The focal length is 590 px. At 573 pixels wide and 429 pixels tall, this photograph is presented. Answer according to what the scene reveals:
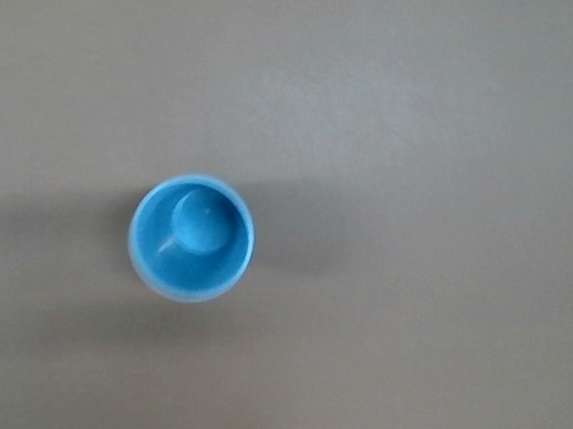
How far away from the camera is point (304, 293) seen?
0.502 metres

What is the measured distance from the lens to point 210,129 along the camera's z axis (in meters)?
0.484

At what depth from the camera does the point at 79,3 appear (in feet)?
1.528

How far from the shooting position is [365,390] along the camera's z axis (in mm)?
514

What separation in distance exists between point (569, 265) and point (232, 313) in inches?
11.36

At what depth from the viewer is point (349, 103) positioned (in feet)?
1.603

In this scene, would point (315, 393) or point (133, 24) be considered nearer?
point (133, 24)

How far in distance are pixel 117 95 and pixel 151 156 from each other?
0.056m

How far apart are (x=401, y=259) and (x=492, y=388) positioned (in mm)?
144

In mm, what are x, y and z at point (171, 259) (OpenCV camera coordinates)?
(-92, 36, 461)

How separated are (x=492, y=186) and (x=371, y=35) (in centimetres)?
15.8

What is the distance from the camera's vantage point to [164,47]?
47.4 cm

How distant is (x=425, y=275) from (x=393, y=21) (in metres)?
0.209

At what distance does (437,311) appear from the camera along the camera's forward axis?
0.510m

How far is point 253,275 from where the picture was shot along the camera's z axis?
0.498 meters

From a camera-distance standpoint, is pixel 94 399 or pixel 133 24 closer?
pixel 133 24

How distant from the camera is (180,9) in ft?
1.546

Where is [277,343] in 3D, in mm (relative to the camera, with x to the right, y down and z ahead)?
(-8, 113, 505)

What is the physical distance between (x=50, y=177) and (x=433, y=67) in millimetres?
326

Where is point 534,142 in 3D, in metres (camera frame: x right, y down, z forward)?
(0.201, -0.058, 0.498)
